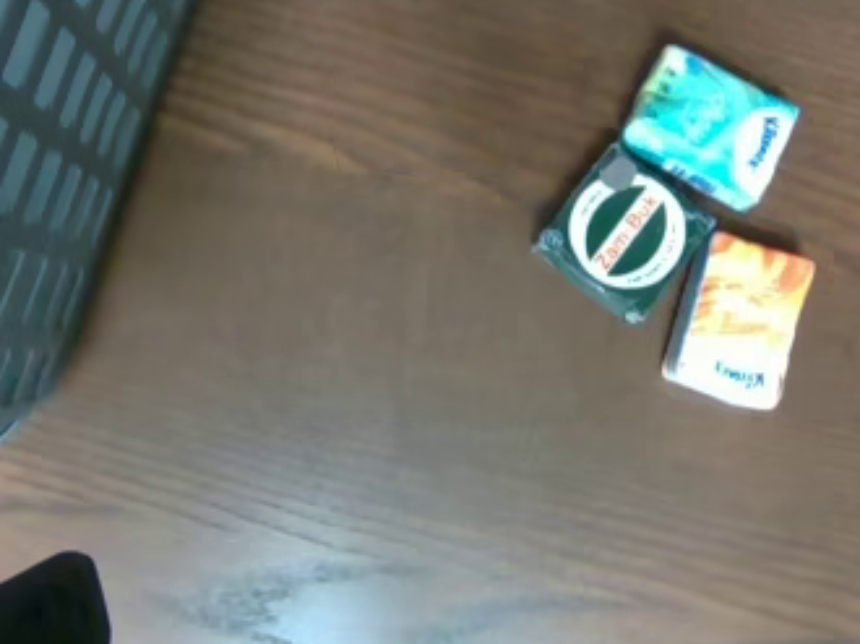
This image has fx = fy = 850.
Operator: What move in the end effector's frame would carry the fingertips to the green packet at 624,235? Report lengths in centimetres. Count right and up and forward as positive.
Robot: 5.5, -7.5, 30.4
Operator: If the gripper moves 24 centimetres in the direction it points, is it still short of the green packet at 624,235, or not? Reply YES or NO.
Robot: YES
